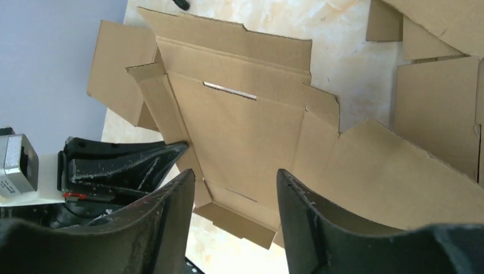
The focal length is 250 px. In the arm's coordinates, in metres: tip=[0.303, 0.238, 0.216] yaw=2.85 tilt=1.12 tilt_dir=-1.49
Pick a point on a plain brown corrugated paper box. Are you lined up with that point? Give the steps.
Plain brown corrugated paper box: at (262, 131)
Where the gripper would land if it went straight down: (326, 171)
Offset right in the picture ≈ -0.025 m
Offset up in the picture ≈ 0.036 m
Picture right, in the arm's axes = (cos(yaw), sin(yaw)) = (cos(2.85), sin(2.85)) = (-0.958, 0.287)
Picture up, in the arm's axes = (-sin(yaw), cos(yaw)) = (-0.287, -0.958)
Move = offset right · picture right + offset up · picture up = -0.025 · (-0.958, 0.287) + 0.036 · (-0.287, -0.958) = (0.014, -0.042) m
Goal = tip + move = (0.303, 0.238) + (0.014, -0.042) = (0.317, 0.196) m
Length of the move = √(0.014² + (-0.042)²) = 0.044 m
Lined up (within 0.02 m)? 0.044 ≥ 0.02, so no
